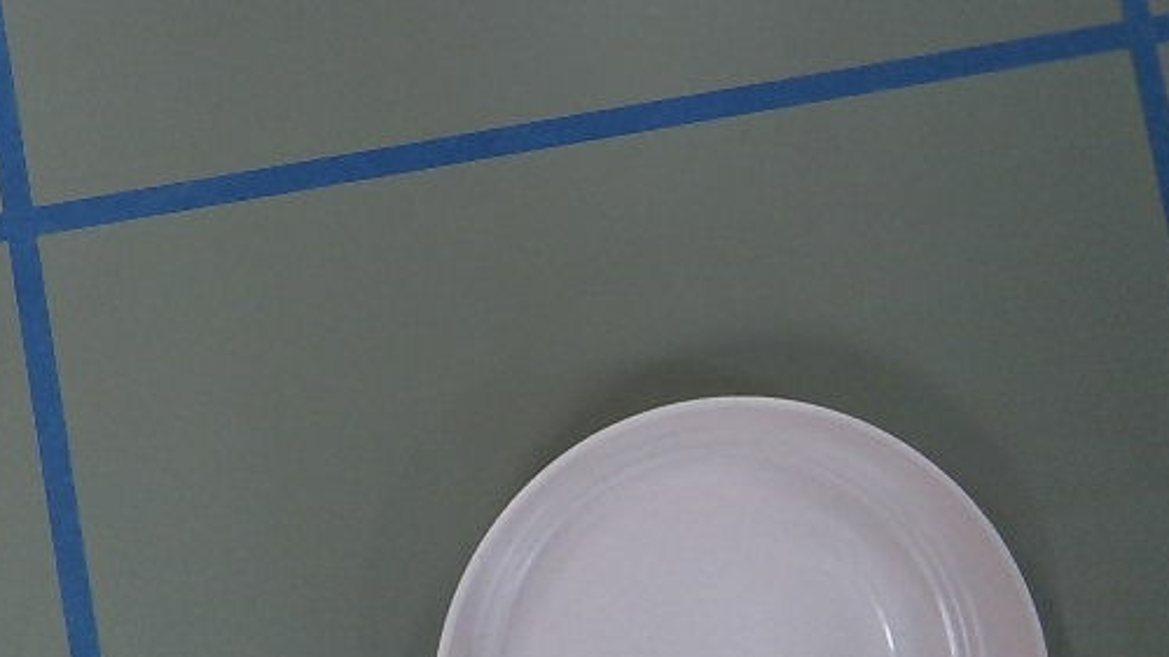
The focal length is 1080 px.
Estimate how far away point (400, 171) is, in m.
0.389
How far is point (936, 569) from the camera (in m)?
0.372
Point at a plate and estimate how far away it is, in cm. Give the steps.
Position in the image: (739, 604)
Opposite edges: (454, 600), (1029, 600)
Size in the image = 1029 - 454 = 575 px
Physical size: about 19.1 cm
Distance from the camera = focal length * physical size / size in the image = 1080 * 19.1 / 575 = 35.9 cm
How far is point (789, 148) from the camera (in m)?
0.391
